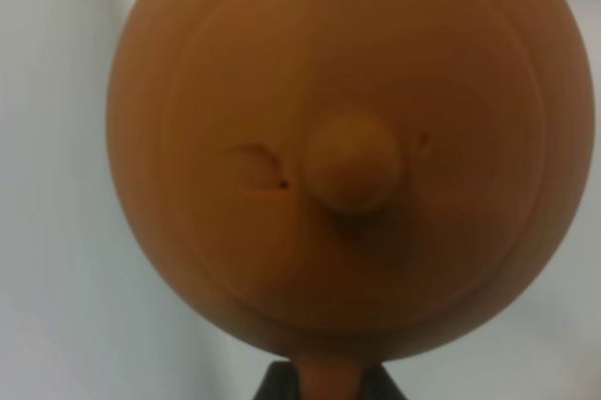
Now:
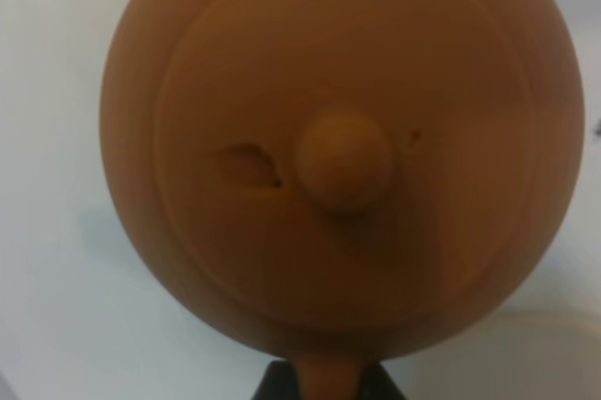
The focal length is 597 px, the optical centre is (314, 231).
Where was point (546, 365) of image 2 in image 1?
out of view
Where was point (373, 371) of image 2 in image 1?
on the gripper
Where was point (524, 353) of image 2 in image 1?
out of view
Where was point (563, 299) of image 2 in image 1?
out of view
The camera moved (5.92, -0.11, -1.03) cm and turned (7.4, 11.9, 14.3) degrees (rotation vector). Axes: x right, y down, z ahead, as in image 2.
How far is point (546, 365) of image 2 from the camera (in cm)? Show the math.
Match in image 1: out of view, so can't triangulate
Depth by eye: about 20.0 cm
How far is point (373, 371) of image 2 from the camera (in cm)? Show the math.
Match in image 1: it moves with the camera, so can't triangulate
Depth by eye: about 11.0 cm
